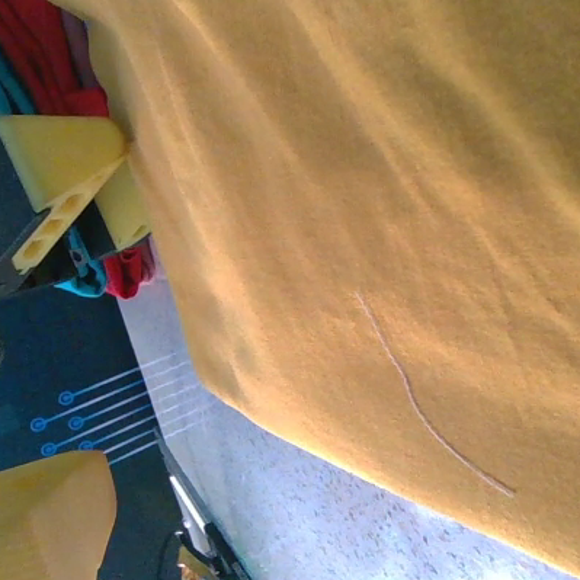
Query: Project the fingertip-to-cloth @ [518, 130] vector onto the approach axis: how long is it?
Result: around 0.019m
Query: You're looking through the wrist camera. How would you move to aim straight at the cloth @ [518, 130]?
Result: right 0.026m and up 0.053m
